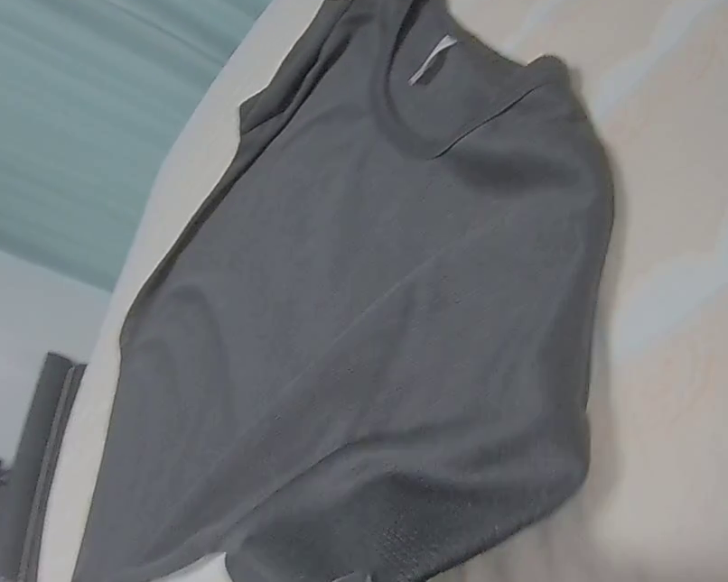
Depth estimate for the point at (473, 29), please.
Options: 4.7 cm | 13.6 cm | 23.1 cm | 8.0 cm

23.1 cm

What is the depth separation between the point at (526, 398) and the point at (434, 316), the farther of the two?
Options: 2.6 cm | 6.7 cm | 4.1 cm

4.1 cm

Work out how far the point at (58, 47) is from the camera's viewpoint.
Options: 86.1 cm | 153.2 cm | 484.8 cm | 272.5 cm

153.2 cm

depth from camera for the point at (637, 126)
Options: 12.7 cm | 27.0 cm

12.7 cm

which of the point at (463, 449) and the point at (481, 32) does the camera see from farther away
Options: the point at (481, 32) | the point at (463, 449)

the point at (481, 32)

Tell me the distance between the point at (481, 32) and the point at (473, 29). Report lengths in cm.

1.1 cm

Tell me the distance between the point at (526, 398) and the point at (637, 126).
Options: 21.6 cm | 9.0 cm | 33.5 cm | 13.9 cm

9.0 cm

